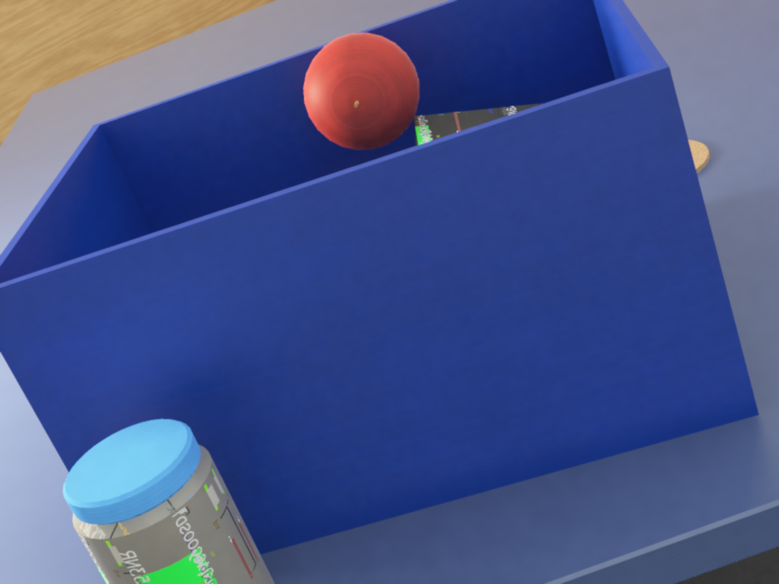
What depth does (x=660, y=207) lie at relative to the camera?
648 mm

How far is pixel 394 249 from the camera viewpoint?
2.168 feet

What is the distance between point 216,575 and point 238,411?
4.20 inches

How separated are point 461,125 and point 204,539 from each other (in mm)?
364

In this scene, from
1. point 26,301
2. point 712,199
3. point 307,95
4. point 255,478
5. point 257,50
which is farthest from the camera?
point 257,50

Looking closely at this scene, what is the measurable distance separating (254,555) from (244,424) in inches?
3.22

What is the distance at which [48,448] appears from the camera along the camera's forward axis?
988mm

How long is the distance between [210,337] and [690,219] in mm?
273

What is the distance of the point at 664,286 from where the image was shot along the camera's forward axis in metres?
0.669

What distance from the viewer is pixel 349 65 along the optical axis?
2.713 ft

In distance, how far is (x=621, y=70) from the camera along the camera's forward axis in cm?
83.5

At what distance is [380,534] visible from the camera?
2.398 ft

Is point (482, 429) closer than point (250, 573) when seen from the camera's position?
No

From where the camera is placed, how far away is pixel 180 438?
0.639 meters

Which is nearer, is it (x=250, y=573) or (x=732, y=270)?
(x=250, y=573)

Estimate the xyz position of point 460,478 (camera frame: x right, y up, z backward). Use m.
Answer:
(0.043, -0.113, -0.728)

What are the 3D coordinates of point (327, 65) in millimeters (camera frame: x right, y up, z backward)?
(-43, 156, -834)

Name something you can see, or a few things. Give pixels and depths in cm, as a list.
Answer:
- jar (160, 511): 61.5 cm
